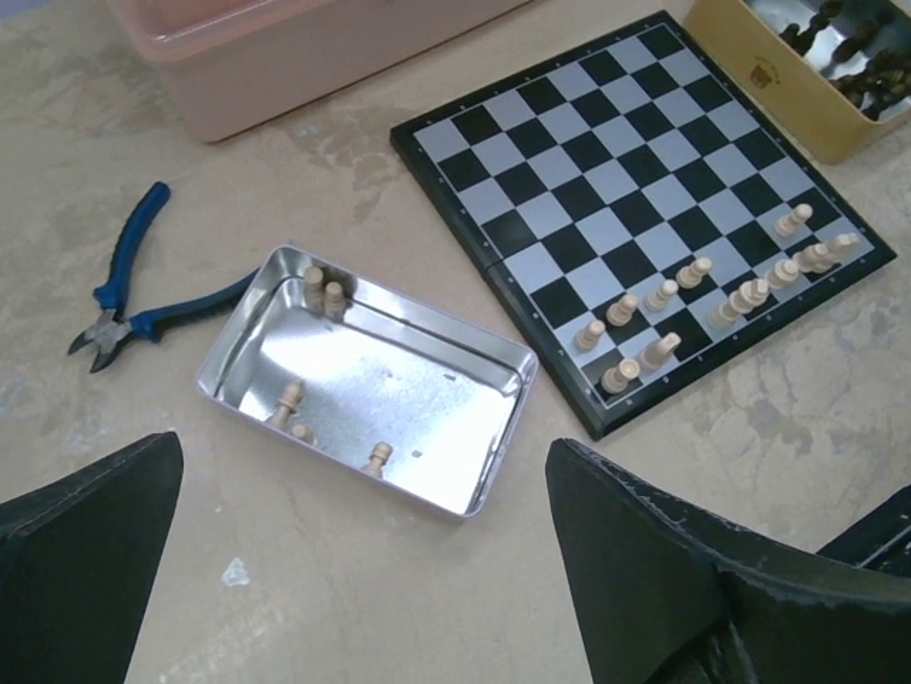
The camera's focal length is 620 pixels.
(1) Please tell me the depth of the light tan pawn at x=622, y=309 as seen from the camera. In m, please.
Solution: 0.418 m.
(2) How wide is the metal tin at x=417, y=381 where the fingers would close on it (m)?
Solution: 0.120 m.
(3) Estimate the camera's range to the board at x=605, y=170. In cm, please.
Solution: 48.0 cm.
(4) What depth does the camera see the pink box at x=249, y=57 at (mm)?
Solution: 426 mm.
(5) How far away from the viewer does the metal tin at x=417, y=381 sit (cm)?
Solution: 43.1 cm.
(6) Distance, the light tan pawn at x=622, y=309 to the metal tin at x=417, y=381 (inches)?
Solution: 5.8 in.
